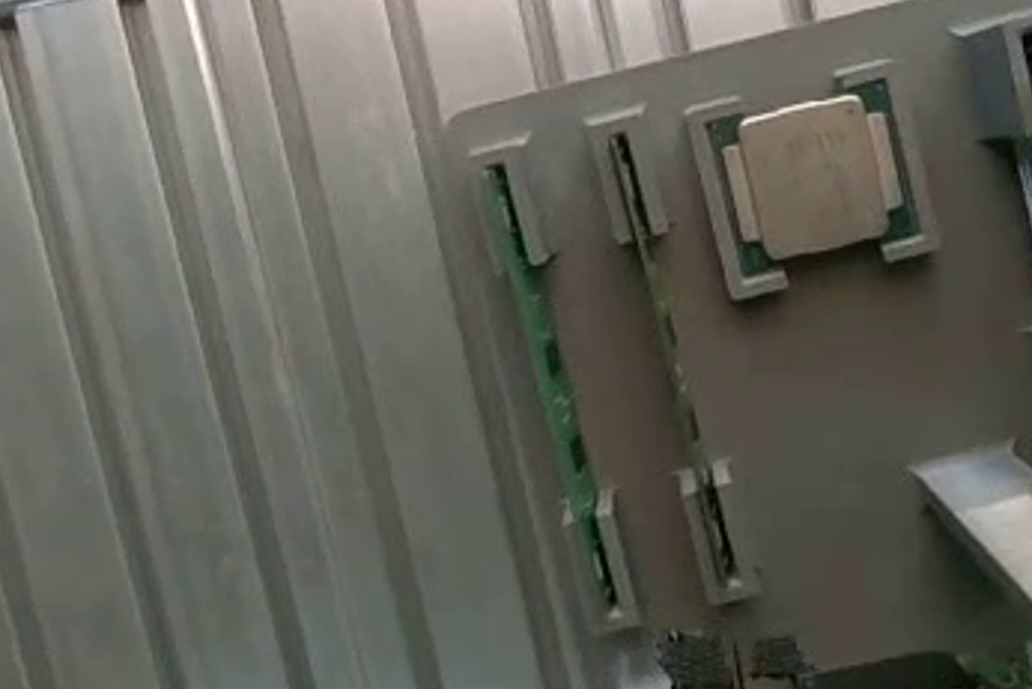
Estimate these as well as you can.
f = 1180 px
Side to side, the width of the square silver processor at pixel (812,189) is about 4.9cm.
